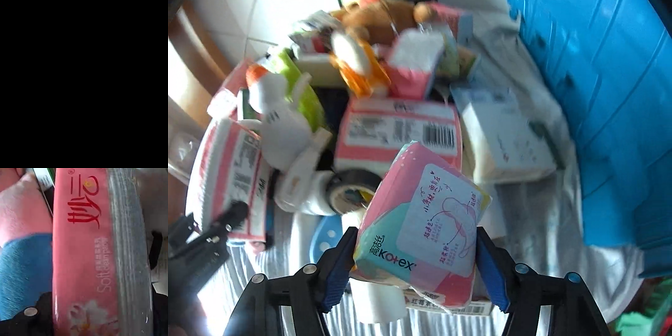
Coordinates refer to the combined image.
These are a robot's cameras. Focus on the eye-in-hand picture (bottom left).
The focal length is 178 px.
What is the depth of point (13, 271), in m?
0.128
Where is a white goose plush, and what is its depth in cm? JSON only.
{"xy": [158, 182], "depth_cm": 13.3}
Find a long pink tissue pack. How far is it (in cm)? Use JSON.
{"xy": [97, 245], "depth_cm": 8.1}
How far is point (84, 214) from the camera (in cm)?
8.6
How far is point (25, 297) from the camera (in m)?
0.118
